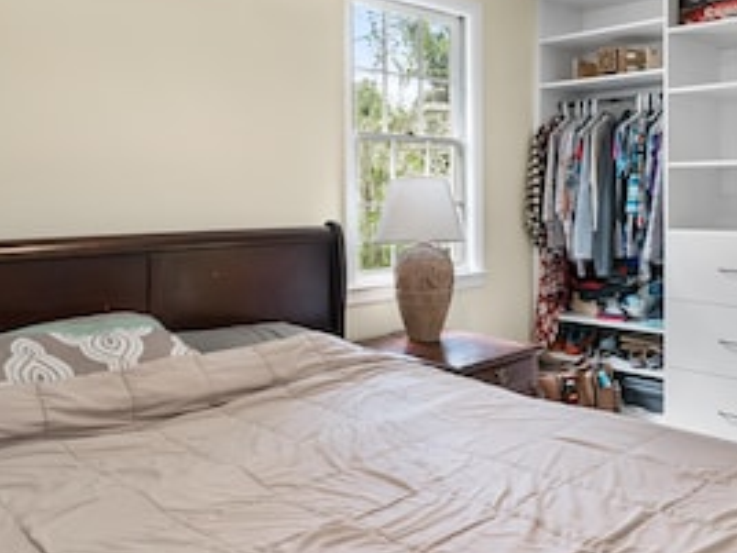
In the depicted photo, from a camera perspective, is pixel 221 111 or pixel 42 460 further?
pixel 221 111

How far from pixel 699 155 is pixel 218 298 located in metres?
2.33

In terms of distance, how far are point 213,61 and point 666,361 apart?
7.71ft

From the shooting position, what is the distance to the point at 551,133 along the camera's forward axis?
3855 mm

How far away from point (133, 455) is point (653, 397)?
2842 mm

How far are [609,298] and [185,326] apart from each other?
2.34m

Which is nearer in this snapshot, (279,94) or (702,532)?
(702,532)

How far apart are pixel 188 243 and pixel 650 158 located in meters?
2.19

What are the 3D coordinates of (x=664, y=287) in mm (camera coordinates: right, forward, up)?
(1379, 3454, -44)

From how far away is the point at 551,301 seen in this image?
157 inches

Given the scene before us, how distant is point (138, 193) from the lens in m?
2.54

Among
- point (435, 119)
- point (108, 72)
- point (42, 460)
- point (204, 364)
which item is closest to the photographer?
point (42, 460)

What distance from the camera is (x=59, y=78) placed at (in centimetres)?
235

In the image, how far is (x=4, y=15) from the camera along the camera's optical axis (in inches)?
87.9

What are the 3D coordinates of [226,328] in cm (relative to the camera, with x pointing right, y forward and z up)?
(-48, 263, -17)

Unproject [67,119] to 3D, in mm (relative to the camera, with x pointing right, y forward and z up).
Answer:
(-924, 2370, 491)

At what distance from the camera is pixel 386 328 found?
10.8ft

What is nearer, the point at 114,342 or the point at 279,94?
the point at 114,342

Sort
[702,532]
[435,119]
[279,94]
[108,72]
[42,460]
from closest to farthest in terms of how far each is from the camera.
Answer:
1. [702,532]
2. [42,460]
3. [108,72]
4. [279,94]
5. [435,119]

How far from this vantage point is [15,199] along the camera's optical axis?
2286mm

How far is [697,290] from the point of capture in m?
3.28

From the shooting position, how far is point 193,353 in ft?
6.91

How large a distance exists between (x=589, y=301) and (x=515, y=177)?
803mm
